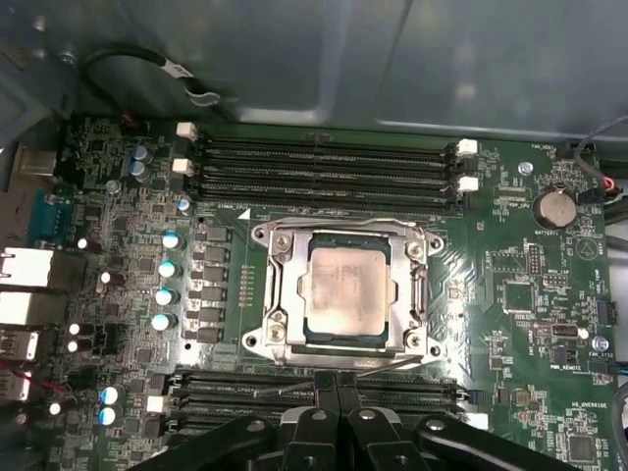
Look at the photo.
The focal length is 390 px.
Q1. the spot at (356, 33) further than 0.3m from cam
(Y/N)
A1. N

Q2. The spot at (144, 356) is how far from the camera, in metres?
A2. approximately 0.194m

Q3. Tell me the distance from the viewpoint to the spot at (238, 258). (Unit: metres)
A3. approximately 0.205m

